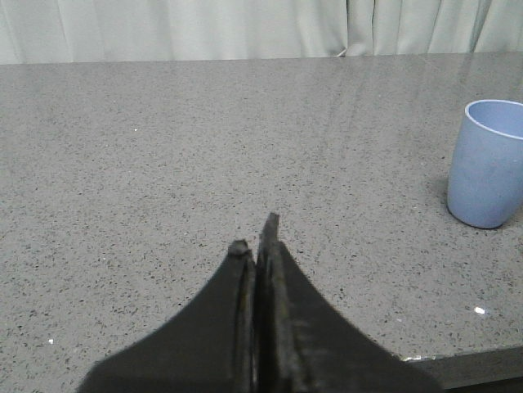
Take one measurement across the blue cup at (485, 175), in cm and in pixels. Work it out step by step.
True span ≈ 12.0 cm
Opposite edges: (485, 100), (485, 228)
Apparent span = 228 − 100 = 128 px
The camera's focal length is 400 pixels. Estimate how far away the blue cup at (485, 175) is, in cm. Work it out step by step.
Depth = focal length × true span ÷ apparent span = 400 × 12.0 ÷ 128 = 37.5 cm
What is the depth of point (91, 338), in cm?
28.6
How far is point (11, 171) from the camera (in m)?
0.455
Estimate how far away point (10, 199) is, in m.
0.413
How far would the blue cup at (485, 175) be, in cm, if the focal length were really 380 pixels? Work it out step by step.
Depth = focal length × true span ÷ apparent span = 380 × 12.0 ÷ 128 = 35.6 cm
